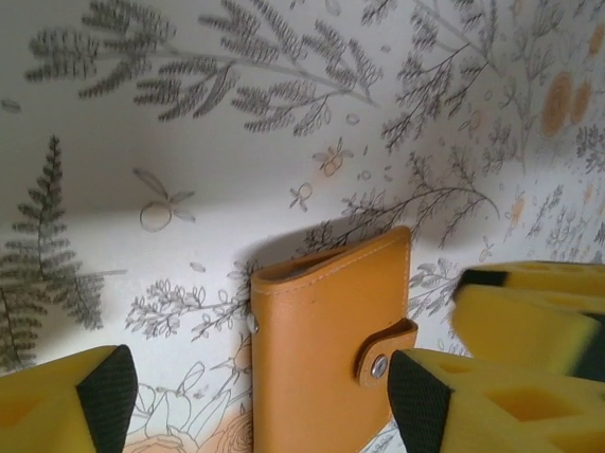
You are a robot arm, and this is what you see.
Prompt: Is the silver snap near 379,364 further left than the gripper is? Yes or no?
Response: no

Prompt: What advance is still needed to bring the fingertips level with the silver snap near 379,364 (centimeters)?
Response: approximately 5 cm

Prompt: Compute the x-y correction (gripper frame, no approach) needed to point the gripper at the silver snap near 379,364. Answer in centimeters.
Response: 4 cm to the right and 5 cm down

